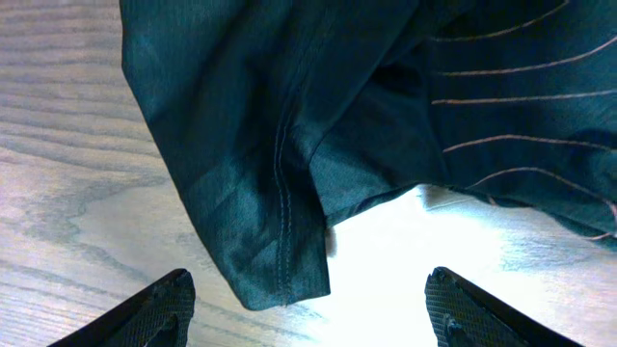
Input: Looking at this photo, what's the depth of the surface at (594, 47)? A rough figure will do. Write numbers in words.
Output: Eight centimetres
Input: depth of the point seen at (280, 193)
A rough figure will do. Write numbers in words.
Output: Ten centimetres
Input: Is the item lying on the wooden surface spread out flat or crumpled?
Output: It is crumpled, with several folds and creases.
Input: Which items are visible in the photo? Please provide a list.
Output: Dark fabric item, wooden surface, two black gripper fingers
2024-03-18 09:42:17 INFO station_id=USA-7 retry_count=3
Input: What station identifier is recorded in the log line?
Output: USA-7
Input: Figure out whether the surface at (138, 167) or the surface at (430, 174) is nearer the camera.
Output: The surface at (430, 174)
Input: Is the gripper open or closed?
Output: Open
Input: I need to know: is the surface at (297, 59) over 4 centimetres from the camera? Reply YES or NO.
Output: YES
